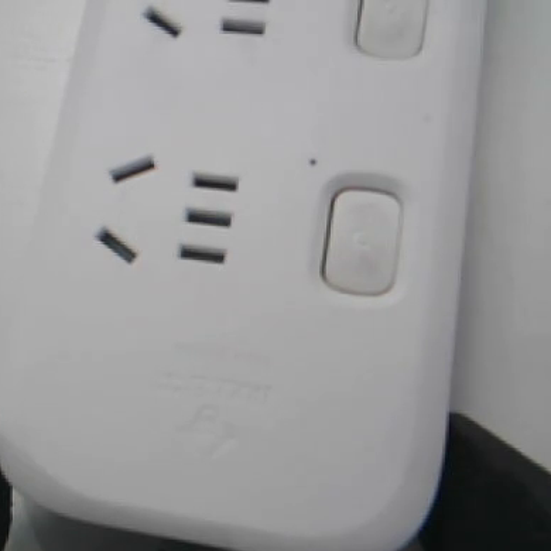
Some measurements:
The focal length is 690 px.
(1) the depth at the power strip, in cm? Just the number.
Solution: 9.7
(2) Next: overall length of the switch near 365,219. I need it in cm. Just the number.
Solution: 1.6
